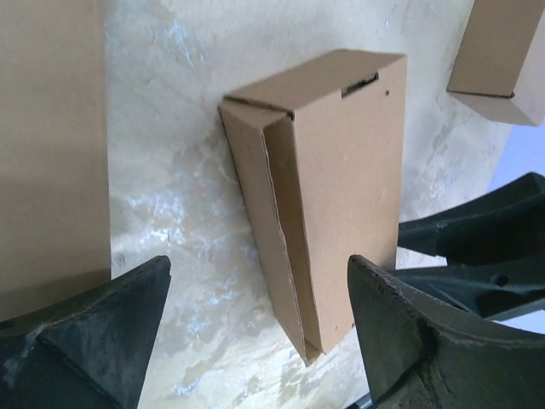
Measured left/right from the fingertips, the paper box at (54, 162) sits 6 centimeters to the left.
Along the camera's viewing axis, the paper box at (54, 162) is 10 centimeters out.
